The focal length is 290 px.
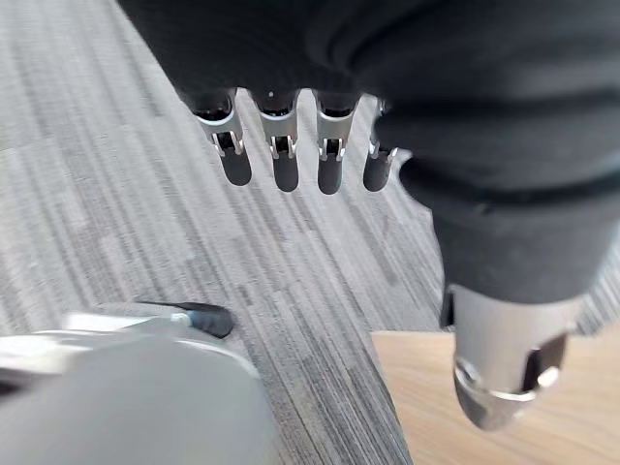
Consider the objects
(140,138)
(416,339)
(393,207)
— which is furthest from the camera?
(393,207)

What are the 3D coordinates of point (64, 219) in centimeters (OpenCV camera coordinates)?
(-46.5, -4.0, 53.7)

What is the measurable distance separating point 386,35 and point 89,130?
2.437 ft

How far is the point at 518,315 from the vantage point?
0.188 feet

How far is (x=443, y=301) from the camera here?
7.1 centimetres

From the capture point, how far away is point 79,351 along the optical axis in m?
0.218

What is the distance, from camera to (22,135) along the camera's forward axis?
0.547 metres

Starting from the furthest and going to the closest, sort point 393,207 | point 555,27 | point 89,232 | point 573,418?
point 393,207
point 89,232
point 573,418
point 555,27

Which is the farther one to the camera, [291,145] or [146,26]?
[291,145]

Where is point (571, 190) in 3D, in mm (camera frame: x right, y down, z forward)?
(36, -7, 41)

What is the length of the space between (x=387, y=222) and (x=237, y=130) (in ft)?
2.202

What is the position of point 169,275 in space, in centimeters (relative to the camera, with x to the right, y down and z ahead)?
(-29.0, 6.7, 57.0)

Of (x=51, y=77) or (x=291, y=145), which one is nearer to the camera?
(x=291, y=145)

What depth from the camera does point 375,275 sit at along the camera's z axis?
718 millimetres

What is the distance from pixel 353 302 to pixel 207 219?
0.372 metres

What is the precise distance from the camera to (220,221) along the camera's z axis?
62.9 centimetres

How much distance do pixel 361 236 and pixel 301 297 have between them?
217 mm

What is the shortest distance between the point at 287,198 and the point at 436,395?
19.29 inches

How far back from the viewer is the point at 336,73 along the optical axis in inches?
2.47

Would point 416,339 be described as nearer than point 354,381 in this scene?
Yes

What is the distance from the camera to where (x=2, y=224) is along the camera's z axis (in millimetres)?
504

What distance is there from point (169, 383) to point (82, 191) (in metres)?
0.542

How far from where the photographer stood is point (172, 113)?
653 mm
